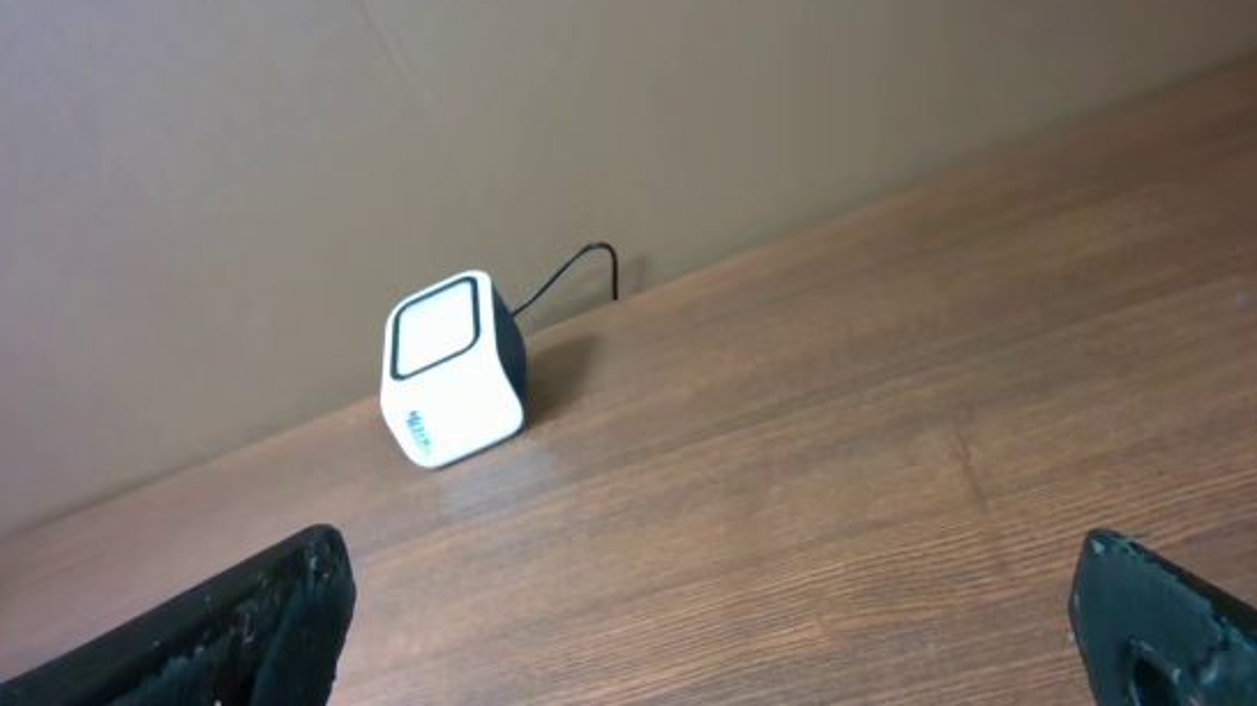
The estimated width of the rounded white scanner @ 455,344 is 10.2 cm.
